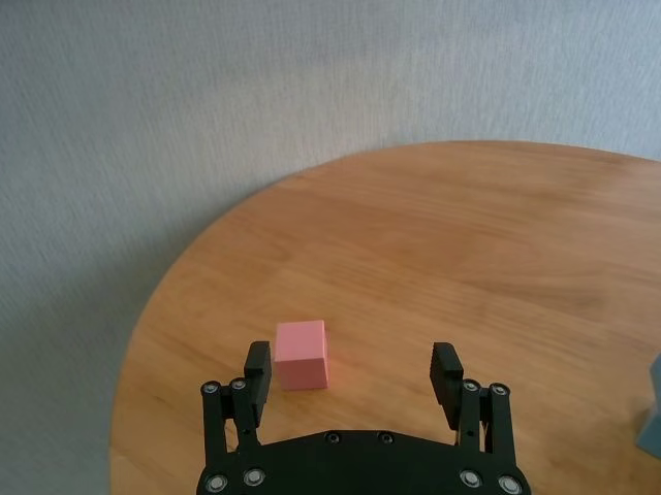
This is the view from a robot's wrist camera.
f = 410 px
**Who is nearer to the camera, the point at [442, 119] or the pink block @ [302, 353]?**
Should be the pink block @ [302, 353].

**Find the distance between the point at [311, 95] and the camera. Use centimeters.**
Looks like 47.1 cm.

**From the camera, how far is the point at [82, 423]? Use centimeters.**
It's roughly 53.1 cm from the lens.

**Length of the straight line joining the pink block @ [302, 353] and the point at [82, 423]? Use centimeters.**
That's roughly 45.5 cm.

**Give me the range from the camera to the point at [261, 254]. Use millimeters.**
The depth is 377 mm.

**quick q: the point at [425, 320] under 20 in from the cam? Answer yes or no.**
yes

